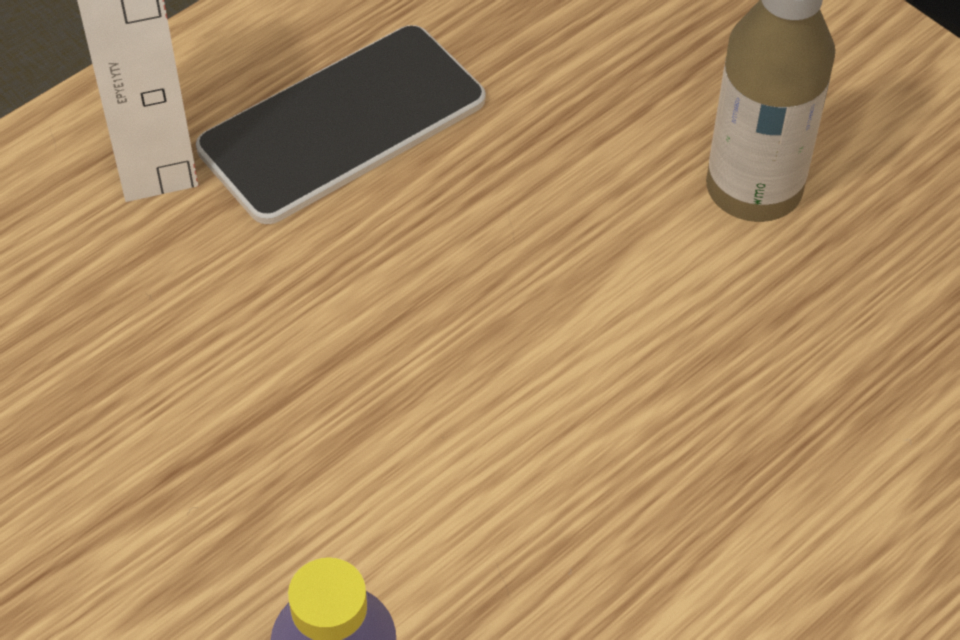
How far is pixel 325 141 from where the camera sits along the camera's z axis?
1.02m

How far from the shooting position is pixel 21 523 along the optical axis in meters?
0.89

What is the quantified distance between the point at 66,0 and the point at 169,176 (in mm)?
1299

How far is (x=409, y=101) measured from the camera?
3.398 ft

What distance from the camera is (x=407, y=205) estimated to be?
100.3cm

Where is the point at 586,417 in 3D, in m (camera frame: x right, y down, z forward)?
(0.053, 0.049, 0.924)

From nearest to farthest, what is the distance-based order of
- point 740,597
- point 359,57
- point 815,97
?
1. point 740,597
2. point 815,97
3. point 359,57

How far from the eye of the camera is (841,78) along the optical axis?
105.9 centimetres

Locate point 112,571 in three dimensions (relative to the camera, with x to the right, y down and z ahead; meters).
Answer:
(-0.174, 0.119, 0.872)

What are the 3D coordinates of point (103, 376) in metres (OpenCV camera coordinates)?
(-0.191, 0.029, 0.936)

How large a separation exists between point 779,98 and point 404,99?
0.742 ft

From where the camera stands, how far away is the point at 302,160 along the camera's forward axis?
1010mm

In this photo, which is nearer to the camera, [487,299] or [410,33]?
[487,299]

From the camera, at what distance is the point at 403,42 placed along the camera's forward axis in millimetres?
1062

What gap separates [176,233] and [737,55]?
312 mm

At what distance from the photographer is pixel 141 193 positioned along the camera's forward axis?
1.00 meters

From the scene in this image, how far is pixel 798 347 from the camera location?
0.95m

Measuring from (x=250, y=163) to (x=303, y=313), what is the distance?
101 mm

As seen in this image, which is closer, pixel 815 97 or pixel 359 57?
pixel 815 97

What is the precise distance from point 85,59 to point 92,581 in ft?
4.55

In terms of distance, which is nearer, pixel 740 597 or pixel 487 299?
pixel 740 597

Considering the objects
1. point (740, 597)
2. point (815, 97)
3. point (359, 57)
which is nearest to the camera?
point (740, 597)
